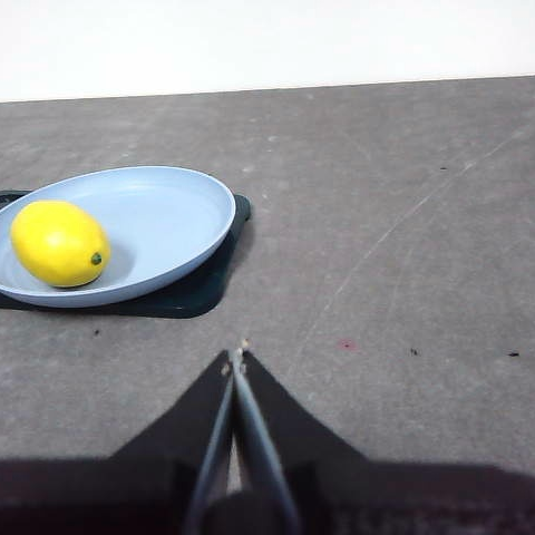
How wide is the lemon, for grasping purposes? 6.9 cm.
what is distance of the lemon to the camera 32.8 cm.
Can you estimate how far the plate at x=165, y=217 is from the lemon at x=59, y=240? 11.3 cm.
